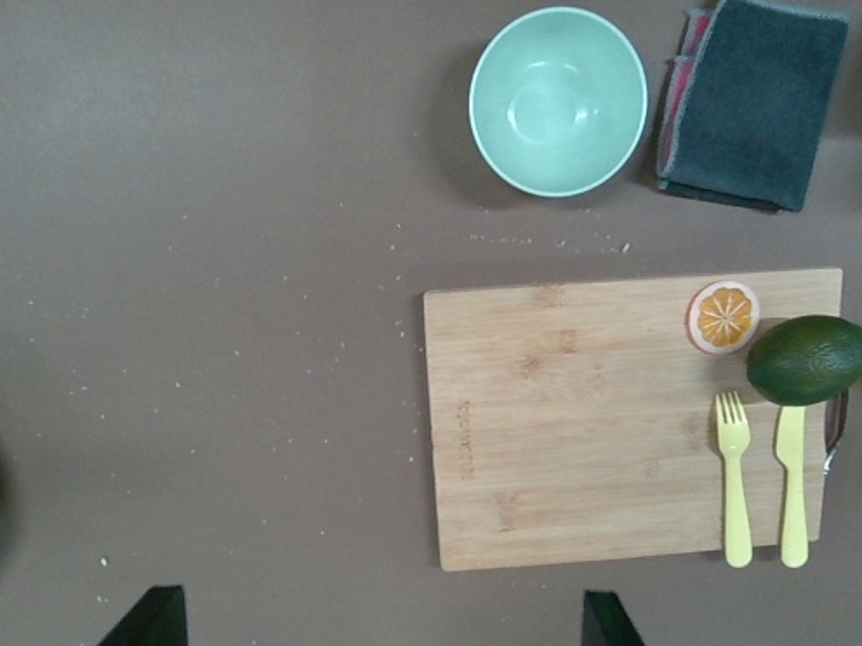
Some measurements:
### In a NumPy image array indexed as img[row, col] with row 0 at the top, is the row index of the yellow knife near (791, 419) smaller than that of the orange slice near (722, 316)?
no

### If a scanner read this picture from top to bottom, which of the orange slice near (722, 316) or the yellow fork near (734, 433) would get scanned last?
the yellow fork

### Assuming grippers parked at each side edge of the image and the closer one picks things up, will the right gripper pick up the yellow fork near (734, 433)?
yes

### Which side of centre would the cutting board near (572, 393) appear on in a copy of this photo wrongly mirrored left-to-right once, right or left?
left

